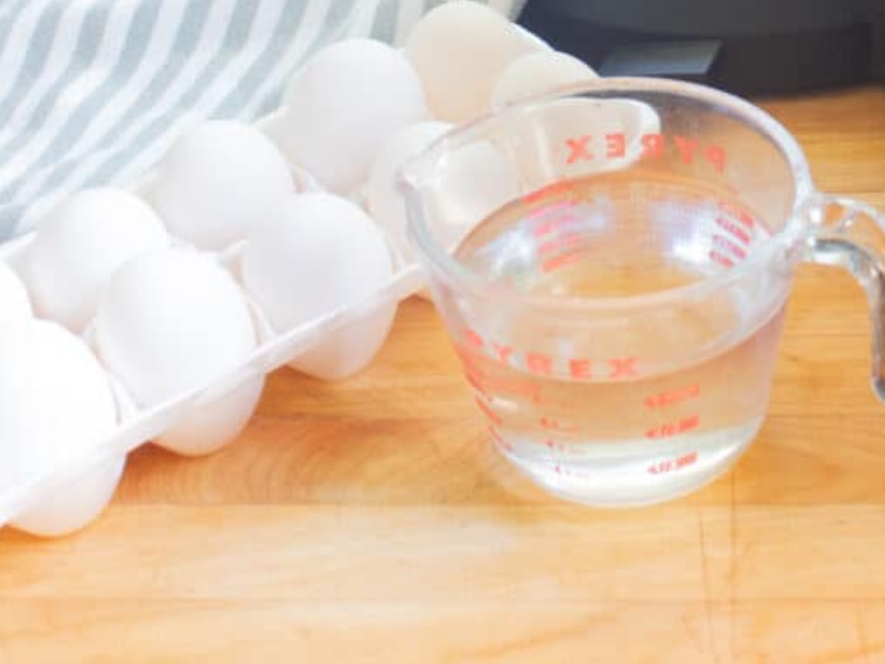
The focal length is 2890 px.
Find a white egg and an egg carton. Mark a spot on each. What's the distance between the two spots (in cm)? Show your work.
White egg: pixel (37, 417), depth ≈ 80.0 cm
Egg carton: pixel (132, 428), depth ≈ 80.9 cm
Gap across the image ≈ 2.5 cm
Depth gap = 80.9 − 80.0 = 0.9 cm
Straight-line distance = √(gap across the image² + depth gap²) = √(2.5² + 0.9²) = 2.7 cm
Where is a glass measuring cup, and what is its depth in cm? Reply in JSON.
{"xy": [635, 281], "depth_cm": 87.0}
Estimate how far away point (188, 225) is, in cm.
88.2
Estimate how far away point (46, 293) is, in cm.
85.6
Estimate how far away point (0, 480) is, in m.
0.797
